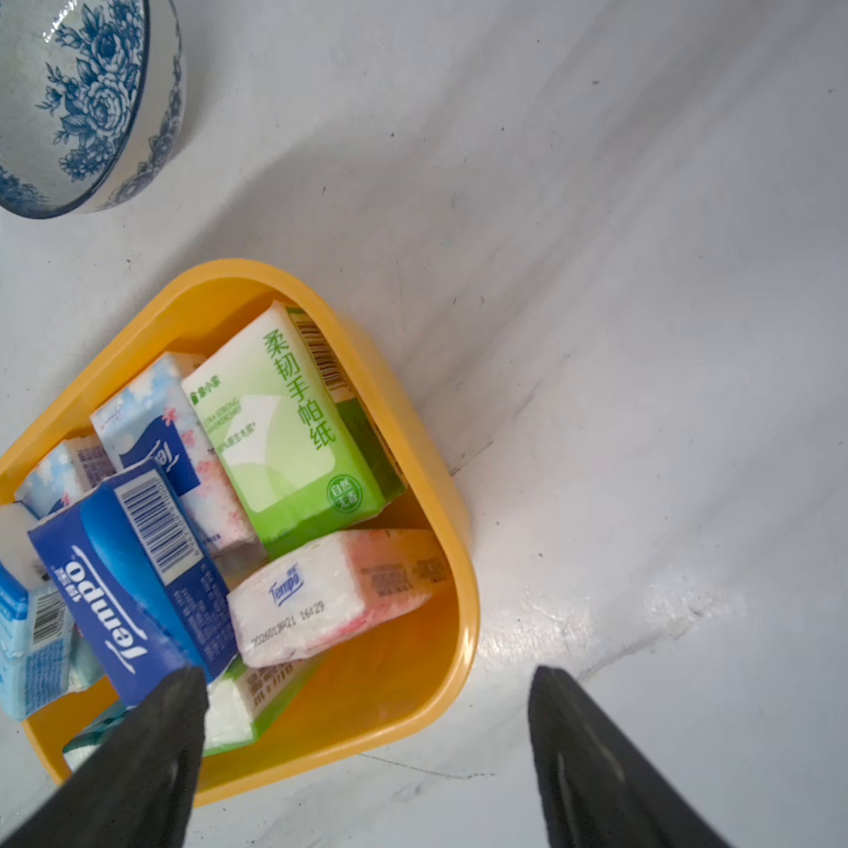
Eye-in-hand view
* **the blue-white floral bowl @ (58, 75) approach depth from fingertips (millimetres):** 210
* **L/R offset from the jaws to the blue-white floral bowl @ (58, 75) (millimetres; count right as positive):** -151
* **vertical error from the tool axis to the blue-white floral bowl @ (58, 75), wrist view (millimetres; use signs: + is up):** 126
